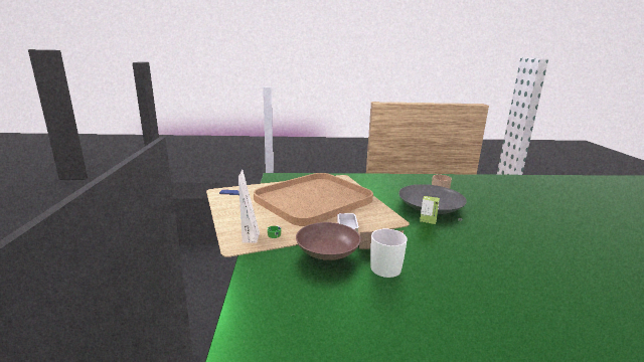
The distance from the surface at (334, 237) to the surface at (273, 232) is 14.6cm.
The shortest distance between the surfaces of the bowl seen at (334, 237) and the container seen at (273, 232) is 5.8cm.
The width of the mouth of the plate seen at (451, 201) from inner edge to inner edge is 19.1cm.
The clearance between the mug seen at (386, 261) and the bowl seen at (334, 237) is 2.9cm.
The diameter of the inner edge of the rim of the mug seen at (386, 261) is 6.8cm.
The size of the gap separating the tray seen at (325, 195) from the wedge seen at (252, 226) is 8.8cm.
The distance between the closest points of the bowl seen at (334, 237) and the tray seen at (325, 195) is 5.7cm.
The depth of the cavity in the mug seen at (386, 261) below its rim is 6.9cm.
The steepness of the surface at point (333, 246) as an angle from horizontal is 1 degree.
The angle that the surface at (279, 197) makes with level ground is 0 degrees.
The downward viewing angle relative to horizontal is 20 degrees.
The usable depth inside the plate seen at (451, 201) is 2.5cm.
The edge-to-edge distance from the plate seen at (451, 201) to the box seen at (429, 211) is 1.0cm.
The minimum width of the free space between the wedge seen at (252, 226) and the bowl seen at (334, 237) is 10.0cm.
